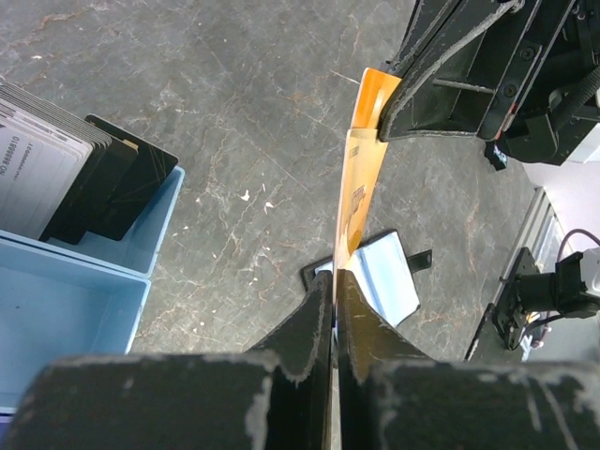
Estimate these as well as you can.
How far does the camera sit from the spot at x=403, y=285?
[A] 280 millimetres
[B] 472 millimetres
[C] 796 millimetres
[B]
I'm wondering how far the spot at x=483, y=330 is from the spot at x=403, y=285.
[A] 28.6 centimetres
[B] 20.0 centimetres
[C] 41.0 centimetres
[B]
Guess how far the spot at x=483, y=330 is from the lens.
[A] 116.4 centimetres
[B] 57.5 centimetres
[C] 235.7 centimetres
[B]
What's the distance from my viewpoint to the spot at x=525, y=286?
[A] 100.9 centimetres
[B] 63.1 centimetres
[B]
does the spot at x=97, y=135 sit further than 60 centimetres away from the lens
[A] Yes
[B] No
[B]
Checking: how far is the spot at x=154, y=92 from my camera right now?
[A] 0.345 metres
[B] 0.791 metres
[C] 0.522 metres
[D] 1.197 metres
[A]
